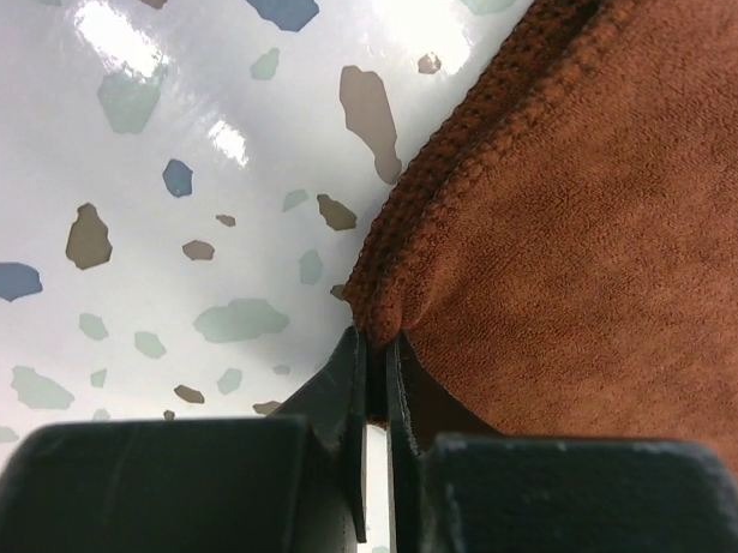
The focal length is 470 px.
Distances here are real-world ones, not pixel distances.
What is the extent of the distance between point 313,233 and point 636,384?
0.119 metres

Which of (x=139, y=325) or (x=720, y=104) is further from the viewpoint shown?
(x=139, y=325)

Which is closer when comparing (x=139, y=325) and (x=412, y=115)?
(x=412, y=115)

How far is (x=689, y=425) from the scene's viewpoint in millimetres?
170

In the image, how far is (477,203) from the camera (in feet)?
0.397

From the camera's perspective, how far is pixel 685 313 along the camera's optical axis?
0.144 meters

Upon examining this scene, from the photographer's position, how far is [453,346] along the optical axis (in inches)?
5.60

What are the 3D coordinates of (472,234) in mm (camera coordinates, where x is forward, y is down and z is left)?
(126, -11, -28)

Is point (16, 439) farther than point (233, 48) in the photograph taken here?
Yes

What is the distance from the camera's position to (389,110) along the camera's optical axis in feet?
0.393

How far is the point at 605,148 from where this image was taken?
0.119 metres

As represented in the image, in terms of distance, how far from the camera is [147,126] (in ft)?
0.379

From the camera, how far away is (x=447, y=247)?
4.90 inches

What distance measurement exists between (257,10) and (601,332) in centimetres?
13.0

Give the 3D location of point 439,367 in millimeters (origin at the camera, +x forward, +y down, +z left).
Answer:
(145, 28, -22)

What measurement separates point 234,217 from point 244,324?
35mm

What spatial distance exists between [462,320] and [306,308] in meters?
0.047

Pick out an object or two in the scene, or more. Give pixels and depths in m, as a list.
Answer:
- towel [564,228]: 0.127 m
